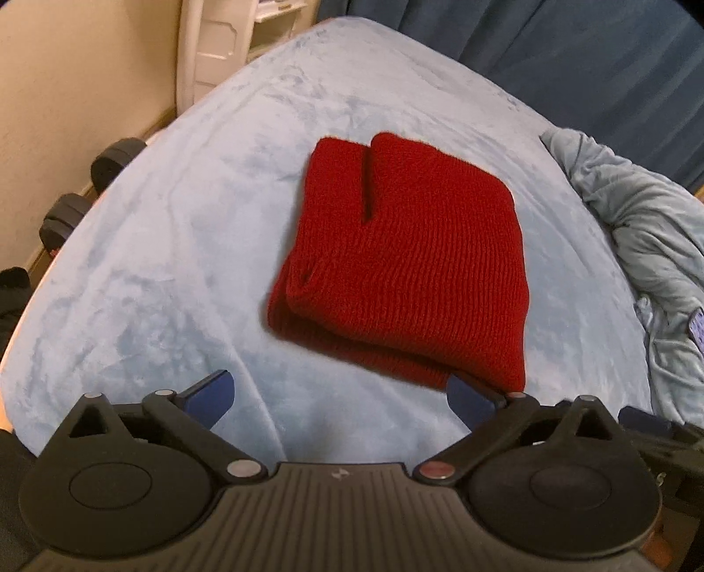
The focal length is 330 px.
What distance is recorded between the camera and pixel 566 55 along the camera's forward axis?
0.788 meters

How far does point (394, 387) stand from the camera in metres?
0.278

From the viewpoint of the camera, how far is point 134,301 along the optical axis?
0.235 metres

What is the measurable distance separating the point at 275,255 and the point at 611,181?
0.905 m

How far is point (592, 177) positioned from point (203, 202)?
980 mm

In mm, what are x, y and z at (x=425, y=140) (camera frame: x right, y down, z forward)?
(148, -277, 534)

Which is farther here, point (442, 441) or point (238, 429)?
point (442, 441)

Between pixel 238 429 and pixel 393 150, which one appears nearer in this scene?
pixel 238 429

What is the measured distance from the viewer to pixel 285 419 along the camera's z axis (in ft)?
0.766

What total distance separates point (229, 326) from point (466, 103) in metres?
0.864

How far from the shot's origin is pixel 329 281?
9.19 inches

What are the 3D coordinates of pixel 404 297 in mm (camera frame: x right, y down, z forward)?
(45, 3, 243)

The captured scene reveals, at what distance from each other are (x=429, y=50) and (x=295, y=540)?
1331 mm

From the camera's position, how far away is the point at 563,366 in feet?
1.244

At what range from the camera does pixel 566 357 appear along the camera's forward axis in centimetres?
39.0

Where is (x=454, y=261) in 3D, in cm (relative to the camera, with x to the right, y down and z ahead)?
(9.6, -2.8, 27.3)

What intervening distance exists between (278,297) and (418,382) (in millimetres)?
144

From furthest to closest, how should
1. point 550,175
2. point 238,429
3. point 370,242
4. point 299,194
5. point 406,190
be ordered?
point 550,175
point 299,194
point 406,190
point 370,242
point 238,429

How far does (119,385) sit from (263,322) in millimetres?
132

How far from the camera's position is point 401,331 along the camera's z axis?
0.236 m

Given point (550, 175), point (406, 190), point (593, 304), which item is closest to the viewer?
point (406, 190)

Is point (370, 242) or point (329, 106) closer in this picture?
point (370, 242)

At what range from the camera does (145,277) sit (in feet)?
0.818
